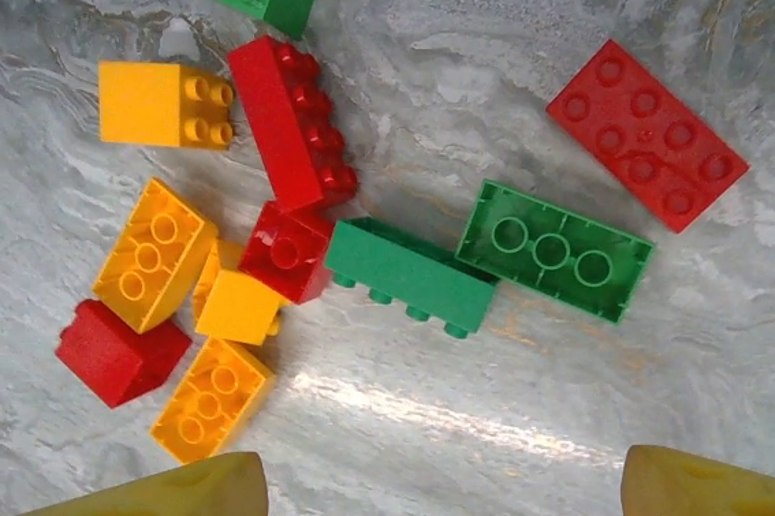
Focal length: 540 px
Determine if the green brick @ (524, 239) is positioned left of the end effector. no
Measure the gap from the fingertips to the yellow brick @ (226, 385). 171 mm
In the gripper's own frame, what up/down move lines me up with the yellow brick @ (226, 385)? down 73 mm
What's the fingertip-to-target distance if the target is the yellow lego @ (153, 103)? 192 mm
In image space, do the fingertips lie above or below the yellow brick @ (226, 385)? below
